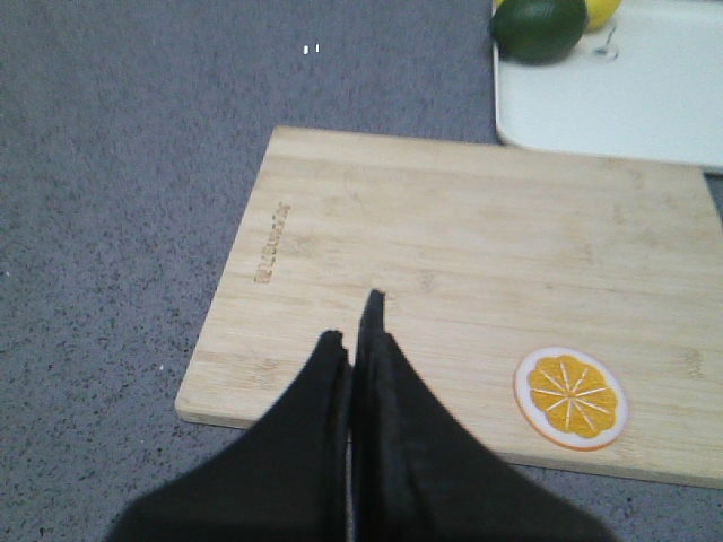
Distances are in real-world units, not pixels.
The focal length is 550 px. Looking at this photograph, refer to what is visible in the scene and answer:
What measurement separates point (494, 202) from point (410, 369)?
310 mm

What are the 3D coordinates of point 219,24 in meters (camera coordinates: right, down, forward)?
(-0.150, -0.233, 0.586)

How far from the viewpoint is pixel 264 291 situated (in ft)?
1.116

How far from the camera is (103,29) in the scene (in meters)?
0.574

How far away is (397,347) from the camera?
112 mm

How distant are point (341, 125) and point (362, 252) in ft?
0.524

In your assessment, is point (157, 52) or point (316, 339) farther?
point (157, 52)

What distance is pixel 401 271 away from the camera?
1.156 feet

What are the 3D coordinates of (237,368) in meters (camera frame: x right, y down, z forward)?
(-0.069, 0.068, 0.305)

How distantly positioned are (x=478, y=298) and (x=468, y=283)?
1.2cm

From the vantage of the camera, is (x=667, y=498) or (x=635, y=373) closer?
(x=667, y=498)

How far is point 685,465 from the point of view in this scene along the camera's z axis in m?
0.276

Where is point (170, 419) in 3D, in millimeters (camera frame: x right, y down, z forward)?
(-104, 94, 303)

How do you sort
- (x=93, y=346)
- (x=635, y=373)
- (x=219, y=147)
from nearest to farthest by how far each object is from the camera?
(x=635, y=373)
(x=93, y=346)
(x=219, y=147)

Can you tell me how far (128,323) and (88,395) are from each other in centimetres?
4.8

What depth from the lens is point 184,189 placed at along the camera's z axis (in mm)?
424

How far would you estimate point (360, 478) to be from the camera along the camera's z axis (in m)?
0.100

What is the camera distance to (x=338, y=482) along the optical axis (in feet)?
0.261

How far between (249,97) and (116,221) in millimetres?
173

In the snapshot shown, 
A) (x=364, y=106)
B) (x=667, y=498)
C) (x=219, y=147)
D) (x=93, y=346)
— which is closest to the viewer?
(x=667, y=498)

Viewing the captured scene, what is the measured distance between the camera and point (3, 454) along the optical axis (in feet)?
0.946

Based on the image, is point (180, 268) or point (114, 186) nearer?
point (180, 268)

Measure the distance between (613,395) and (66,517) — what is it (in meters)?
0.282
